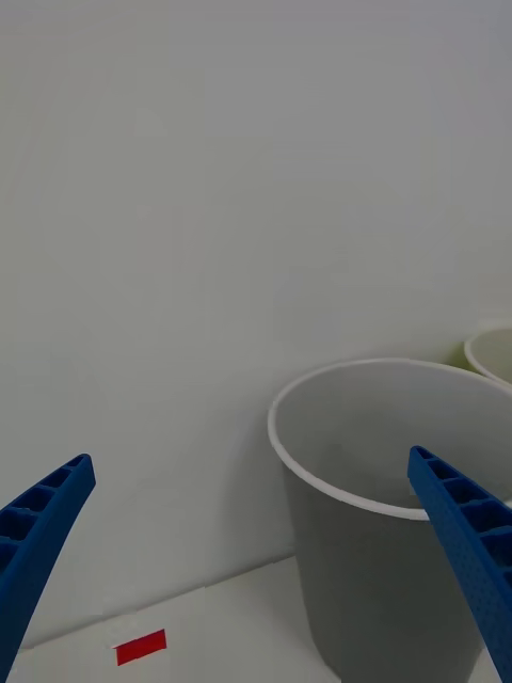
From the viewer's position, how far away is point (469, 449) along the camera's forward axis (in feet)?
1.210

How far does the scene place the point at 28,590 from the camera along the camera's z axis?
92mm

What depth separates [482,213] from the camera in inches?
16.45

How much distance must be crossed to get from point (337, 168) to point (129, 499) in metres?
0.350

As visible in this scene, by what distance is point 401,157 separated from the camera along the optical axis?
0.366 m

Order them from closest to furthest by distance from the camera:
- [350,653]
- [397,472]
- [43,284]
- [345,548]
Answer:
1. [345,548]
2. [43,284]
3. [350,653]
4. [397,472]

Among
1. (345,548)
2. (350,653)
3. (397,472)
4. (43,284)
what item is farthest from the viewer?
(397,472)

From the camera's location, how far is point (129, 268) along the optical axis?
320mm

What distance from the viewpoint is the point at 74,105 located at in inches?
10.71

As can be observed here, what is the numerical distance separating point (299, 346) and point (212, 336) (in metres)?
0.085

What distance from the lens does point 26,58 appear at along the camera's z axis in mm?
257

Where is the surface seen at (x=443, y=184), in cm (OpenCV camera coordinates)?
(17.7, -14.9, 39.0)

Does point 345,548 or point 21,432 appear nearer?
point 345,548

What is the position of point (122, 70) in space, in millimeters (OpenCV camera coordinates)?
(-88, -181, 275)

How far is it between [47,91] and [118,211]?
0.083 meters

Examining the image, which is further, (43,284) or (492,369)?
(492,369)

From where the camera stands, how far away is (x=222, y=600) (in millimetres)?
444

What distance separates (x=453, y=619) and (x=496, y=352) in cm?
28.4

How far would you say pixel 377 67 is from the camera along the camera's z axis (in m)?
0.334

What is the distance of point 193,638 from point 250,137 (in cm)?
45.9

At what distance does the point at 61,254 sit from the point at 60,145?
7.2 cm

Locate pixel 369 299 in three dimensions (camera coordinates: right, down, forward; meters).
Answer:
(0.111, -0.043, 0.404)

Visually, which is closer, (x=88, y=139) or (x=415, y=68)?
(x=88, y=139)
